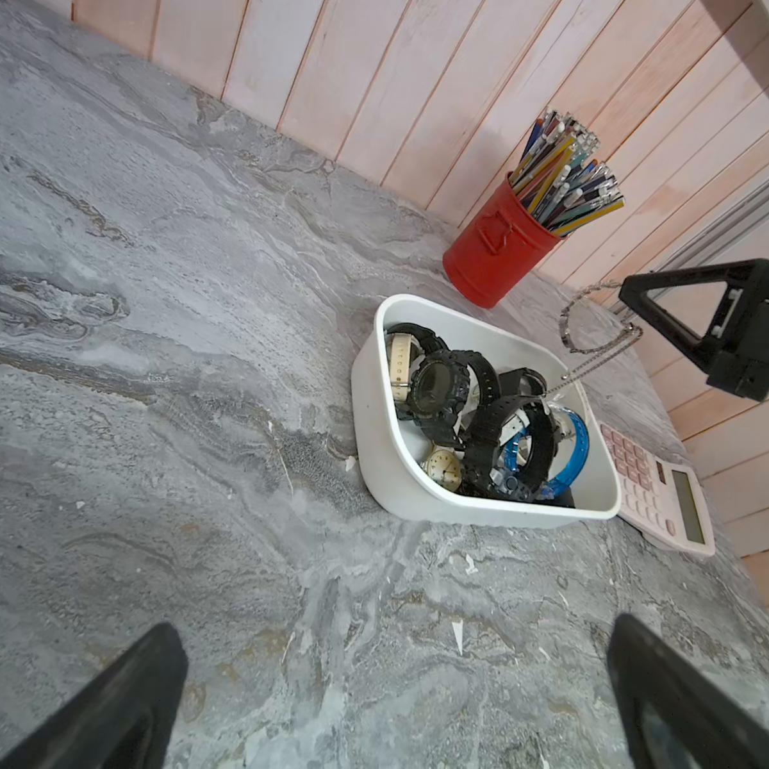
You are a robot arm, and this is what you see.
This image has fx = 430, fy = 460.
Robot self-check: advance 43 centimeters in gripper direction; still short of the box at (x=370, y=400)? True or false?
False.
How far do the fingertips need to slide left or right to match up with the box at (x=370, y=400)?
17 millimeters to the left.
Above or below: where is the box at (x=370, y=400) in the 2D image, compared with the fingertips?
Above.
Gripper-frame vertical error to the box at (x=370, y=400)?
51 millimeters down.
